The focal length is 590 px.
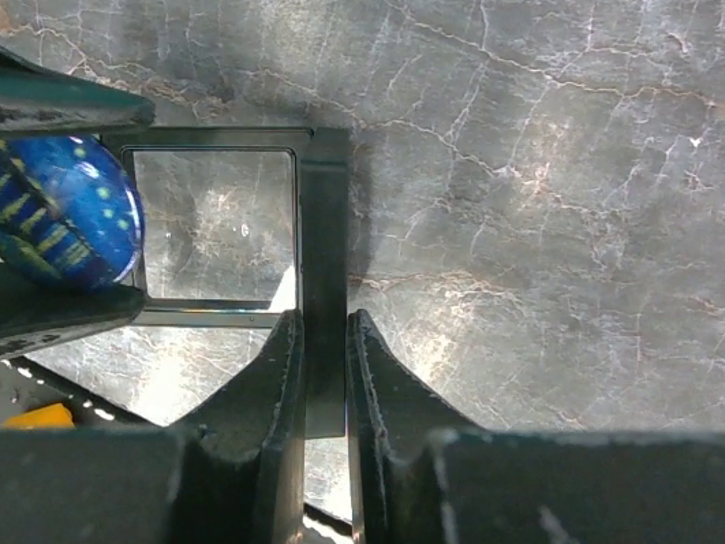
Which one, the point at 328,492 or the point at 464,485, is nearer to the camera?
the point at 464,485

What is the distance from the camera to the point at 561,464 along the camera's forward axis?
0.111 ft

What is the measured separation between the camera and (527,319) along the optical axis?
20.8 centimetres

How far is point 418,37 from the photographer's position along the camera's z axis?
182mm

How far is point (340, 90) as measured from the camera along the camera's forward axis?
0.19 metres

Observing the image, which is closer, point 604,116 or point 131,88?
point 604,116

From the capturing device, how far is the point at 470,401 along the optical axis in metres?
0.22

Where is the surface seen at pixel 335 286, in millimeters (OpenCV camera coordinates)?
(-6, 3, 133)

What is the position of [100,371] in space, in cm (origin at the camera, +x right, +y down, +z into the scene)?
(-11.4, 4.3, 25.1)

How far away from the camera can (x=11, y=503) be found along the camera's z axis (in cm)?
3.1

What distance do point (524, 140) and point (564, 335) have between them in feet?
0.23

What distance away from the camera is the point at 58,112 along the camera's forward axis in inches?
4.50

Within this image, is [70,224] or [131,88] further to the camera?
[131,88]

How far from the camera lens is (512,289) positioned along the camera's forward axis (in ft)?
0.67

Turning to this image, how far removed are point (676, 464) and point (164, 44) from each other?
0.20 metres

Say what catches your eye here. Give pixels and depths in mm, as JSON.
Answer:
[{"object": "brooch", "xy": [59, 211], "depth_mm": 131}]

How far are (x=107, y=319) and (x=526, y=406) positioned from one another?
150 mm

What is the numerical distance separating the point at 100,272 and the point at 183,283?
0.297 ft
